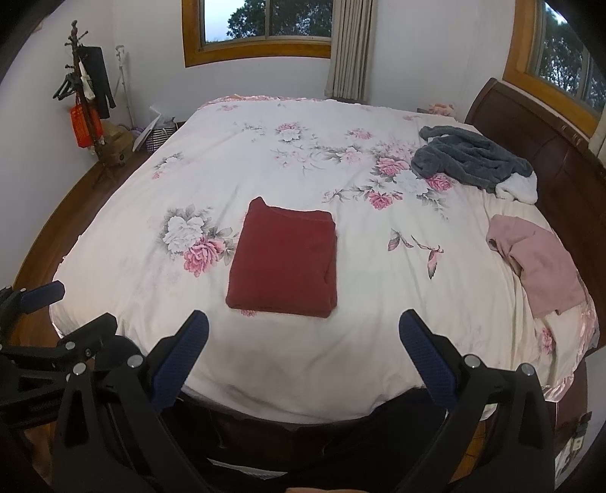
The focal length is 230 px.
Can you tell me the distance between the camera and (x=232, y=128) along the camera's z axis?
3.504 feet

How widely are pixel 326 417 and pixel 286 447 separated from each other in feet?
1.588

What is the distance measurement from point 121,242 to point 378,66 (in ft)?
7.034

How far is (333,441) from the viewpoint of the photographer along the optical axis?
24.94 inches

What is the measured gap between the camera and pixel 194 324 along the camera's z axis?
0.301ft

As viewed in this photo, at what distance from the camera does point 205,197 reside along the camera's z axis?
27.58 inches

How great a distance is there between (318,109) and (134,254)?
125.7cm

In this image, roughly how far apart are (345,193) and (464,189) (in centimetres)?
52.4

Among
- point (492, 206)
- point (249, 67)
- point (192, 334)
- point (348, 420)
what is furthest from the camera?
point (249, 67)

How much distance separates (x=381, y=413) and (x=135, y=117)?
3.284 meters

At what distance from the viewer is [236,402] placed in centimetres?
38.3

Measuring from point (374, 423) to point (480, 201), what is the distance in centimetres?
86.5

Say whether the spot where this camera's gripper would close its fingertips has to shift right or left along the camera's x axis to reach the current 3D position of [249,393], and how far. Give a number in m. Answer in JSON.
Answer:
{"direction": "left", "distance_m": 0.109}

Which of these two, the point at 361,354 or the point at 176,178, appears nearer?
the point at 361,354

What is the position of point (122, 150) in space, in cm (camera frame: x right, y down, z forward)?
(-194.9, -105.1, 173.9)

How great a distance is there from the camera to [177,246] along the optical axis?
0.561 metres

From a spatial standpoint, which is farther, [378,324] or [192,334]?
[378,324]

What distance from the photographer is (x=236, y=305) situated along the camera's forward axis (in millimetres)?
474

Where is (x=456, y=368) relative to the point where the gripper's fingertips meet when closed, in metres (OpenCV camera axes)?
(0.053, 0.006, -0.067)

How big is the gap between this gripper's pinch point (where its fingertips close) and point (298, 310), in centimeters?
35.8

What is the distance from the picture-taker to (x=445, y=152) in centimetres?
81.4

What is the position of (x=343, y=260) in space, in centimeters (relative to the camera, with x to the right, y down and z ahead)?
(9.3, 2.7, 56.0)

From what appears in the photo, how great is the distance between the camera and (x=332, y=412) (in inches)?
14.54

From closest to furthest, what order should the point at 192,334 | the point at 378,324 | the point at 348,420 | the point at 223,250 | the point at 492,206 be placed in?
the point at 192,334 → the point at 348,420 → the point at 378,324 → the point at 223,250 → the point at 492,206

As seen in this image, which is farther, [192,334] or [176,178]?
[176,178]

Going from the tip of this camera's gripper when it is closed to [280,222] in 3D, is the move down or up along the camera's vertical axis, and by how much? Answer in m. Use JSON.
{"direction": "up", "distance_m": 0.103}

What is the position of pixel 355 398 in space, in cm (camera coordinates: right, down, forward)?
(9.7, 29.1, 37.6)
